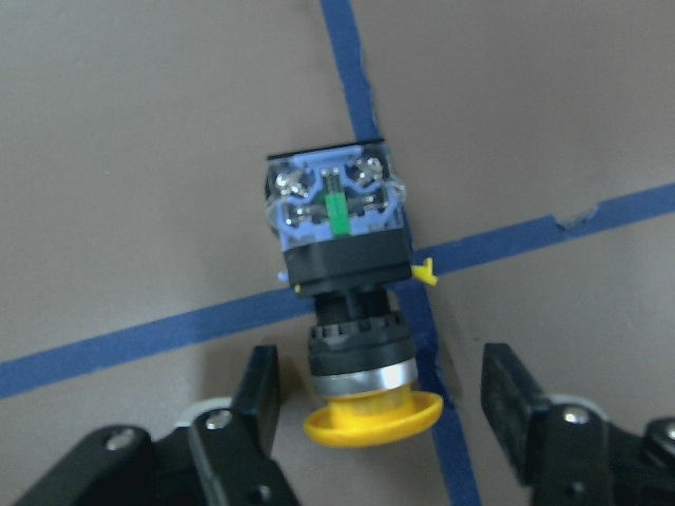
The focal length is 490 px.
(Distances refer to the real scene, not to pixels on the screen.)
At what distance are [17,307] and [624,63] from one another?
212mm

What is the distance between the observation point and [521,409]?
0.374 ft

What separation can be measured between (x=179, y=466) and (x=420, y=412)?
2.35 inches

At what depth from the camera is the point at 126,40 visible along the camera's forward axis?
0.500 feet

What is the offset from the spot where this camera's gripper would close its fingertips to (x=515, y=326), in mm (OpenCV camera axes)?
(44, -14, 2)

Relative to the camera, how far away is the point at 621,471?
91 millimetres

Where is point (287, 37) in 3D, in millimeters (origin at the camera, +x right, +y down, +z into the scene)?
(-19, -69, 158)

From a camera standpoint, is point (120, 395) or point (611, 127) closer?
point (120, 395)

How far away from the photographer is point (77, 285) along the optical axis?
14.7cm

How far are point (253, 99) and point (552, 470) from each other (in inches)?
5.08

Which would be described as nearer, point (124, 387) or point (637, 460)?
point (637, 460)

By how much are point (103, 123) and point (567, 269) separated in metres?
0.155

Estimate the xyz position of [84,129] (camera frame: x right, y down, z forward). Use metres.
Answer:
(-0.079, -0.037, 0.150)

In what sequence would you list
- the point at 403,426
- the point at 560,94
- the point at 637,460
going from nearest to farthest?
the point at 637,460 → the point at 403,426 → the point at 560,94

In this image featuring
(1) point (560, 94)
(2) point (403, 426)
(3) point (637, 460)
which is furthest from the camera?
(1) point (560, 94)

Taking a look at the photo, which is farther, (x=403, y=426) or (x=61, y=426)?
(x=61, y=426)

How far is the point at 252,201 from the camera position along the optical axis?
6.06 inches

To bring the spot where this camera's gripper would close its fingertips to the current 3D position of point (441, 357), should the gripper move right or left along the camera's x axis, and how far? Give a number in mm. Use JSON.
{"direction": "right", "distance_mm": 19}

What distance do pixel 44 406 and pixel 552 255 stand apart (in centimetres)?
16.4

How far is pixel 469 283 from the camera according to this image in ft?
0.527

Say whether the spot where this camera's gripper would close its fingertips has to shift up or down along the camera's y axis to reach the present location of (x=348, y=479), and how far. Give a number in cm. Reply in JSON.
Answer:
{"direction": "down", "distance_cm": 3.2}

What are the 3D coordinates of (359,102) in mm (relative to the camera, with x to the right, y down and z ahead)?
(4, -48, 160)

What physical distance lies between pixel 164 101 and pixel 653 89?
16.6 cm

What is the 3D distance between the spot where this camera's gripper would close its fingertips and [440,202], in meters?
0.058

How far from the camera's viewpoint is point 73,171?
14.8 centimetres

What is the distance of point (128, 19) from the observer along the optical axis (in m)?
0.153

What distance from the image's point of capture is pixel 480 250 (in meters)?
0.162
